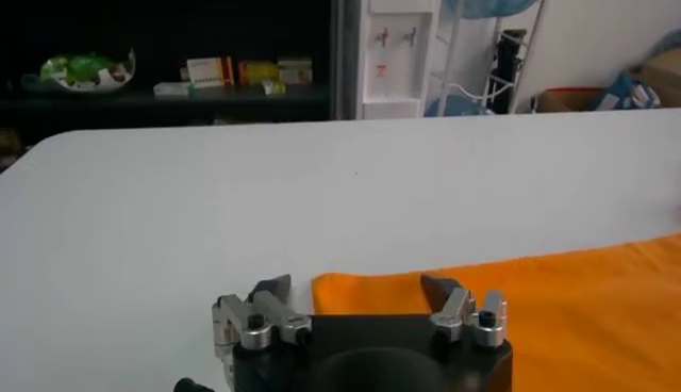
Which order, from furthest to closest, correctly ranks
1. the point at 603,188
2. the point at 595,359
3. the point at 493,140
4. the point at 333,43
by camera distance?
the point at 333,43
the point at 493,140
the point at 603,188
the point at 595,359

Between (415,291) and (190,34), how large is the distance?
5.218 feet

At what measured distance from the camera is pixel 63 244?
25.8 centimetres

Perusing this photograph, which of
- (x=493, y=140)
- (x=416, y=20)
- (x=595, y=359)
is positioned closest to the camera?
(x=595, y=359)

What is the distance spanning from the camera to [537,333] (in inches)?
8.11

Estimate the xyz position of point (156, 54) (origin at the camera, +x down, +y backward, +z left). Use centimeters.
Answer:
(-61.4, -147.9, 79.7)

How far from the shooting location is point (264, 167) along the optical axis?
1.141 ft

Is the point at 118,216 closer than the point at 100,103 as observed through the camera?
Yes

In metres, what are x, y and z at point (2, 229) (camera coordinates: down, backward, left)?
(0.024, -0.270, 0.265)

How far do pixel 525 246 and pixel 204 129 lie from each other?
358mm

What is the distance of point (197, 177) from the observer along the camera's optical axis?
33.2 cm

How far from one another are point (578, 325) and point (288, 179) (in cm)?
24.8

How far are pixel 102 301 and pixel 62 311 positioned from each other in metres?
0.022

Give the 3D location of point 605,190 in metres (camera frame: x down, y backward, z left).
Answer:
(-0.008, -0.328, -0.248)

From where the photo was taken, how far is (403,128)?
0.425 m

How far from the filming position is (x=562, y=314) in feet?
0.709

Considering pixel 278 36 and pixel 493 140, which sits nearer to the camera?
pixel 493 140

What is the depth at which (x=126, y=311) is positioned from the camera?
213mm

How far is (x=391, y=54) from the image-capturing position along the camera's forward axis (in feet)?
4.322

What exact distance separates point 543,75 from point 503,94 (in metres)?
0.442

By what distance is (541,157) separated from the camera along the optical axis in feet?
1.231

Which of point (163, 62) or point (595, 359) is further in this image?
point (163, 62)

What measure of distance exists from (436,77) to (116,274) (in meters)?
1.715
